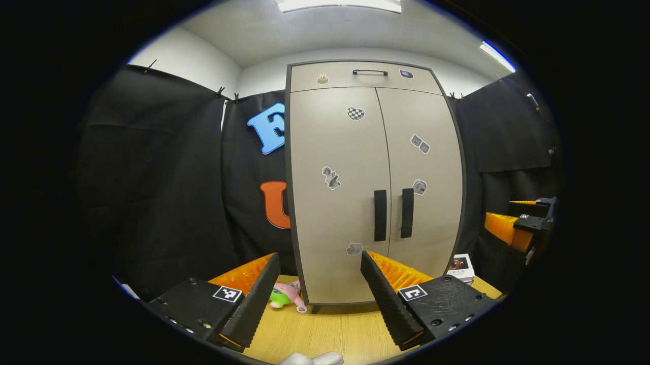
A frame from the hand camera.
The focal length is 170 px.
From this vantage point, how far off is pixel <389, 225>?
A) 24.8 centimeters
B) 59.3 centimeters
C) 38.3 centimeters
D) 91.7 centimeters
C
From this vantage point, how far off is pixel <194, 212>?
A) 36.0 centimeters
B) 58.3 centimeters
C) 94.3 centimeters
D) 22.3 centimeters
B
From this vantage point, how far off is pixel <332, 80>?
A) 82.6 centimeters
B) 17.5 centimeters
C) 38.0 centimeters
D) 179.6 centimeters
C
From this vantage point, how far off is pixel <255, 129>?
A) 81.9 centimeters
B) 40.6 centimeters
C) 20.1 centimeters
A
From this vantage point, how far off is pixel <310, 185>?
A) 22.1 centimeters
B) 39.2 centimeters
B
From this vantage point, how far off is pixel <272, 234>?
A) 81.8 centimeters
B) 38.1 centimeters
A
